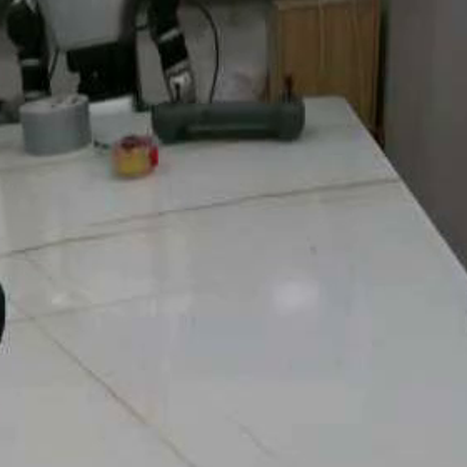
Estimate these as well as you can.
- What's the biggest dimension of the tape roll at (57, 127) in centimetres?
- 9.8 cm
